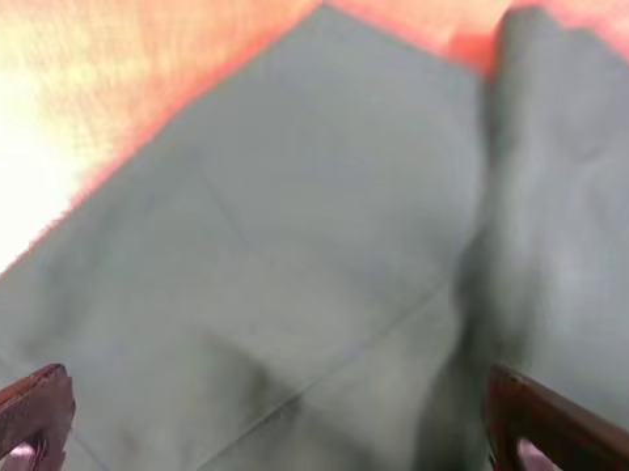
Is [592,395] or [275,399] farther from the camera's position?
[592,395]

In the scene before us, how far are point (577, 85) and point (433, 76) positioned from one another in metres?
0.087

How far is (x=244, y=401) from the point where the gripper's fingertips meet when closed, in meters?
0.096

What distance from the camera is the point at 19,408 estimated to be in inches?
2.84

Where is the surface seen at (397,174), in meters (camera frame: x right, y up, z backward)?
(0.041, 0.030, -0.217)

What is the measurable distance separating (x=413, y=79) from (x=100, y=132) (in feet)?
0.527

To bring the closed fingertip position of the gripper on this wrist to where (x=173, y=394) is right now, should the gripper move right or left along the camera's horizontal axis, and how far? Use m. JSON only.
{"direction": "left", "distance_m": 0.051}

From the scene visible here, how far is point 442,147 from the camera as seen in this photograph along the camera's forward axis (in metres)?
0.225

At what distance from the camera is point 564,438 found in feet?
0.237

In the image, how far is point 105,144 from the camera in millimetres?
189

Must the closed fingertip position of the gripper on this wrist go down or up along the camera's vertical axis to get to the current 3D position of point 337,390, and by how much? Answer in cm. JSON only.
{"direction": "down", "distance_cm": 3.5}

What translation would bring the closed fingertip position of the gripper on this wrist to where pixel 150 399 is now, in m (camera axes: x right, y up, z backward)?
(-0.060, -0.035, -0.077)

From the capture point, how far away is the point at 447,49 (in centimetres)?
23.8

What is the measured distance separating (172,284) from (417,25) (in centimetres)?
18.9

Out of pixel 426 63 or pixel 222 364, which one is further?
pixel 426 63

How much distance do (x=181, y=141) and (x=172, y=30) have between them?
60 millimetres

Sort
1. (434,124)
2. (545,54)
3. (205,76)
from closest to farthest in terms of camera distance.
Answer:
1. (205,76)
2. (434,124)
3. (545,54)

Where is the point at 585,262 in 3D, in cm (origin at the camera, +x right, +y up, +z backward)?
(13.8, -1.4, -22.9)

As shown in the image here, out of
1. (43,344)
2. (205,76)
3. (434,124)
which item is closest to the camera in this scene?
(43,344)

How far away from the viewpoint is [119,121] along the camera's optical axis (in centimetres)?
19.3

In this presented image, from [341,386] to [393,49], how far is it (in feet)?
0.574

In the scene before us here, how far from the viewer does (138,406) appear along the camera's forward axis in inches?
6.73

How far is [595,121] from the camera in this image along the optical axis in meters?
0.249

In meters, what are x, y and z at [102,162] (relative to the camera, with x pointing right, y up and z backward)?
(-0.097, 0.033, -0.187)

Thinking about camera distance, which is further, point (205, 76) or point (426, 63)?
point (426, 63)

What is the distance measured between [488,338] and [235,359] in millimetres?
120

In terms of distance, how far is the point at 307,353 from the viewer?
19.0 cm
